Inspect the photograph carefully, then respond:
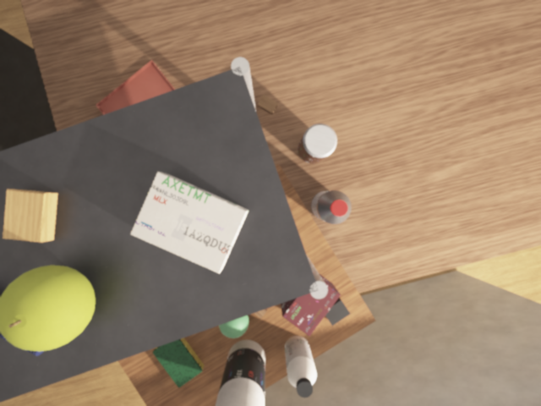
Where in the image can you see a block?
(337, 312)

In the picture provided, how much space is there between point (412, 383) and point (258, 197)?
0.844 metres

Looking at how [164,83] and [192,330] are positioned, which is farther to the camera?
[164,83]

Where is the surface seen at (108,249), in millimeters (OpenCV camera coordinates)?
(-175, 50, 344)

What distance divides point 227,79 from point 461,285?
1.489 meters

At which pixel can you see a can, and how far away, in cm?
[317, 143], 61.4 cm

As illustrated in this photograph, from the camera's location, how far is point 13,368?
0.346m

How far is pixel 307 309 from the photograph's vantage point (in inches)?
25.79

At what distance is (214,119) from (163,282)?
184 mm

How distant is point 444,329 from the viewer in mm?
1108

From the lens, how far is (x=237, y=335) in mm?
685

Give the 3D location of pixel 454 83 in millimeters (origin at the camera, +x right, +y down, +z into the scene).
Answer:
(423, -275, 734)

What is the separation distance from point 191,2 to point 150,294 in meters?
0.677

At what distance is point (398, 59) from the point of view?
0.733 metres

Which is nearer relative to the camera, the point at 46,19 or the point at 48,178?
the point at 48,178

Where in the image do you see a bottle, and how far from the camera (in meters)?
(300,365), 0.623 meters

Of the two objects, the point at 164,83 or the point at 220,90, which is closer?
the point at 220,90

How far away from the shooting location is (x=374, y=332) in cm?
121.0

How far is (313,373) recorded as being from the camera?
621 mm

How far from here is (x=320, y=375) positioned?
40.63 inches
